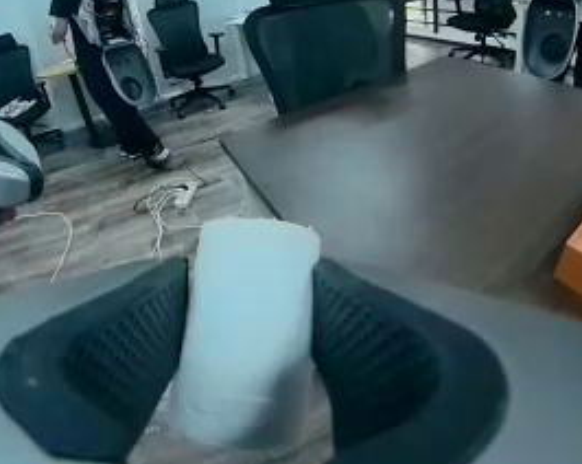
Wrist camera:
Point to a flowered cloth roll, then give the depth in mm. No flowered cloth roll in view, so I can't say.
